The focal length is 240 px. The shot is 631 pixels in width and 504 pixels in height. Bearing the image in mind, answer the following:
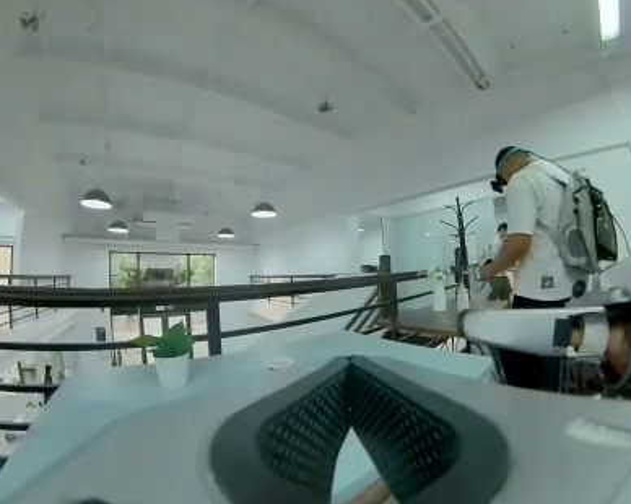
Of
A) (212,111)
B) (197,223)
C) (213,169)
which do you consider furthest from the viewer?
(197,223)

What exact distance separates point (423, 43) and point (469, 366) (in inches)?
133.88

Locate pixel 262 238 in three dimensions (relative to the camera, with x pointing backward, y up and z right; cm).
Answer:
(-724.6, 40.4, -157.1)

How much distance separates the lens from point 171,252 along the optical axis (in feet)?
19.62

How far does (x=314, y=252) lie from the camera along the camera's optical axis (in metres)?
5.65

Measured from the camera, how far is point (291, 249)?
246.47 inches

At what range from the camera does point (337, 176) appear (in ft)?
16.43

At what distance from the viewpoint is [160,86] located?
2890mm

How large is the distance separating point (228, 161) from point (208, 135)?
873mm

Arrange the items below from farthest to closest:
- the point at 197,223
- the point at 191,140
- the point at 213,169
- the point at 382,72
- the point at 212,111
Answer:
1. the point at 197,223
2. the point at 213,169
3. the point at 191,140
4. the point at 212,111
5. the point at 382,72

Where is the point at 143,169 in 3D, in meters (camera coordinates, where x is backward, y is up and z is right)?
(-4.712, 1.729, -3.785)

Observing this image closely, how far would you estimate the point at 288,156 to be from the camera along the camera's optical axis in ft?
17.27

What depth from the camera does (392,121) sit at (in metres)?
3.92

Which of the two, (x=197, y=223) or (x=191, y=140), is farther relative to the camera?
(x=197, y=223)

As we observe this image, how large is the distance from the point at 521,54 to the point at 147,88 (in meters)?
5.14

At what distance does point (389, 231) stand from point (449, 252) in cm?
159.6

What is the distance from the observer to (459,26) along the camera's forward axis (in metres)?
1.70

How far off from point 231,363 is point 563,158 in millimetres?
3864

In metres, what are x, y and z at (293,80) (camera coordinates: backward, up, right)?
(-3.060, 2.443, -0.367)

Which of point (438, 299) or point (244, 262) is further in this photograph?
point (244, 262)

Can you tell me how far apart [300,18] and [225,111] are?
208.5 cm

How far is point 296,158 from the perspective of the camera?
5353 mm

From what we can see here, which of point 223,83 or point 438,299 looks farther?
point 223,83
